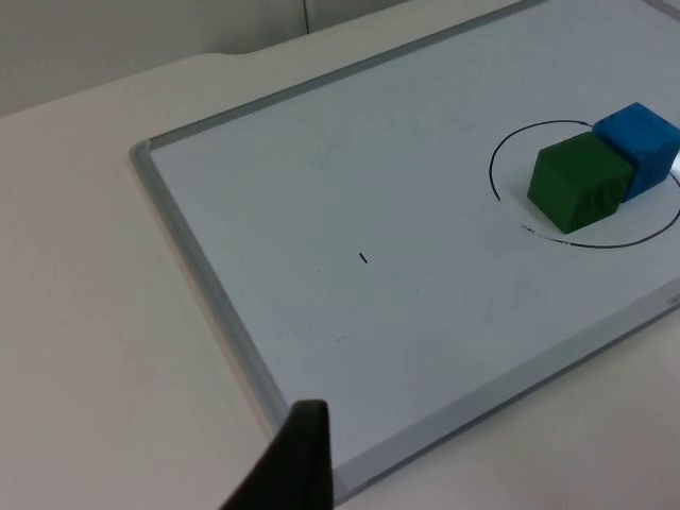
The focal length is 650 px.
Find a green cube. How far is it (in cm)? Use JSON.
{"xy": [581, 177], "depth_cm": 47.8}
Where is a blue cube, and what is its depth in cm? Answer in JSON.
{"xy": [645, 138], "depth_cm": 49.9}
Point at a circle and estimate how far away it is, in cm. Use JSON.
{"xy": [534, 231], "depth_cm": 51.5}
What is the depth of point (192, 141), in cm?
61.6
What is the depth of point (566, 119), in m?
0.603
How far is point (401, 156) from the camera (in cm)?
58.3
